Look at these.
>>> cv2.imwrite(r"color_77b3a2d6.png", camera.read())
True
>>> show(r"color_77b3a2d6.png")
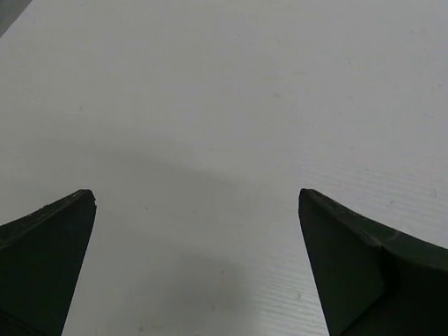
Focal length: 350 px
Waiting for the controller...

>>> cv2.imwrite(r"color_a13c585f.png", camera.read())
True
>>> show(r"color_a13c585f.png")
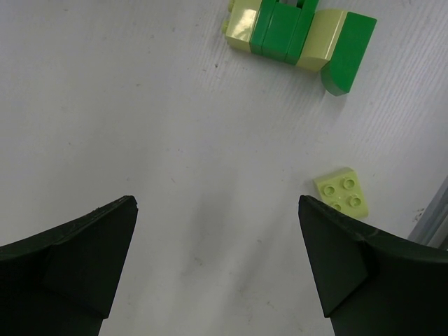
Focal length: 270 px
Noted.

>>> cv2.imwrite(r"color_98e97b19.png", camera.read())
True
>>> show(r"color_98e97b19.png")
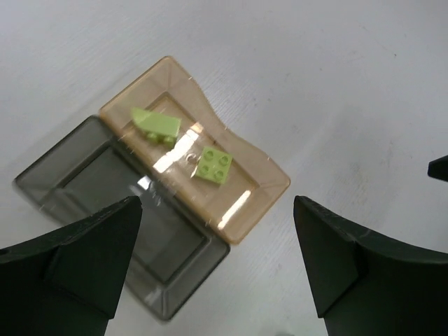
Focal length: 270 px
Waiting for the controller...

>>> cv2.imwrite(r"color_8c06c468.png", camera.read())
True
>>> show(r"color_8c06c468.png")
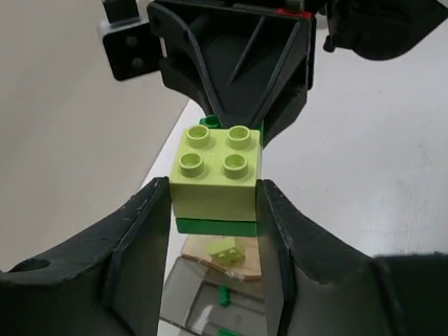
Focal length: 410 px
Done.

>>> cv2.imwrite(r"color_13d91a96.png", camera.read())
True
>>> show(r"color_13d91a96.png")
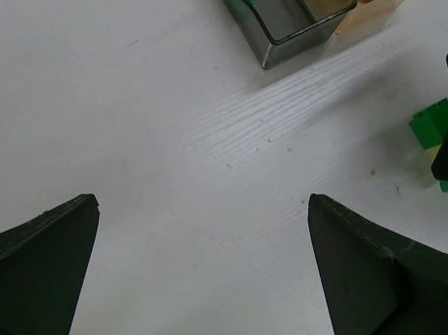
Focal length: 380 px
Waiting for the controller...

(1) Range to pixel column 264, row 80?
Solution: around 35.7 centimeters
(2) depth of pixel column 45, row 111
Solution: around 34.2 centimeters
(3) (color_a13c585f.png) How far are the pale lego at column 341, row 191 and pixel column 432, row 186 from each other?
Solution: around 8.1 centimeters
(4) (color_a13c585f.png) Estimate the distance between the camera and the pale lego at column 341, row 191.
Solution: around 21.9 centimeters
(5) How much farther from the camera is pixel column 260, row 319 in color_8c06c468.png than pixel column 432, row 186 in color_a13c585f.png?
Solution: 28.1 centimeters
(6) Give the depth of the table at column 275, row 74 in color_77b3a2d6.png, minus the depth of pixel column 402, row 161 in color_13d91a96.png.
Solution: -6.7 centimeters
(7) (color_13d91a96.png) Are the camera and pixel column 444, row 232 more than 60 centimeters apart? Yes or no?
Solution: no
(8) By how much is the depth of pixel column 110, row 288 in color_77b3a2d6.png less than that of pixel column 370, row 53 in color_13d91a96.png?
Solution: 17.4 centimeters
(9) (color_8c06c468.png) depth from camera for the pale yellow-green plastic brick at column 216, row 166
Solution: around 14.5 centimeters
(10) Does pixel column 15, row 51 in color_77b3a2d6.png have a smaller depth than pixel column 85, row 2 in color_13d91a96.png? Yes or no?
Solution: yes
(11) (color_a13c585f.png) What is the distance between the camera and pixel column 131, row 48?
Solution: around 24.3 centimeters
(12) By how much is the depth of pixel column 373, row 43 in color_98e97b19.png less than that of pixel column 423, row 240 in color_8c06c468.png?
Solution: 10.4 centimeters
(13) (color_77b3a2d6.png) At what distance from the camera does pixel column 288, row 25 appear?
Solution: around 31.9 centimeters
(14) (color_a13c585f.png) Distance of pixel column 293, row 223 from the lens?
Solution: around 25.1 centimeters
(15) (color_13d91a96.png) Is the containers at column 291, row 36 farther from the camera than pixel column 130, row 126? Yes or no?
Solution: no
